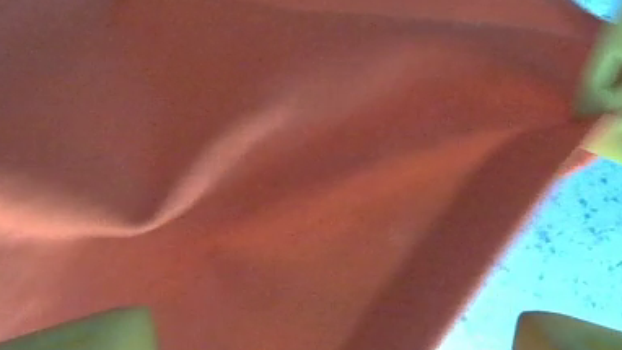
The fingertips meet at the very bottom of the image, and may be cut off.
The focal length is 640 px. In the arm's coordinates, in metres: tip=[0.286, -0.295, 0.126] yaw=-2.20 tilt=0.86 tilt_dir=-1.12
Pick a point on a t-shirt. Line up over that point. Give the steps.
T-shirt: pixel (129, 49)
Where the gripper would land: (180, 317)
Gap right in the image ≈ -0.016 m
Gap up in the image ≈ 0.078 m
Image right, in the arm's axes = (cos(yaw), sin(yaw)) = (cos(-2.20), sin(-2.20)) = (-0.589, -0.808)
Image up, in the arm's axes = (-sin(yaw), cos(yaw)) = (0.808, -0.589)
Move = gap right × image right + gap up × image up = -0.016 × (-0.589, -0.808) + 0.078 × (0.808, -0.589) = (0.072, -0.033) m
Goal = tip + move = (0.286, -0.295) + (0.072, -0.033) = (0.358, -0.328) m
Length of the move = √(0.072² + (-0.033)²) = 0.079 m
Lined up to begin with (within 0.02 m)? 0.079 ≥ 0.02, so no
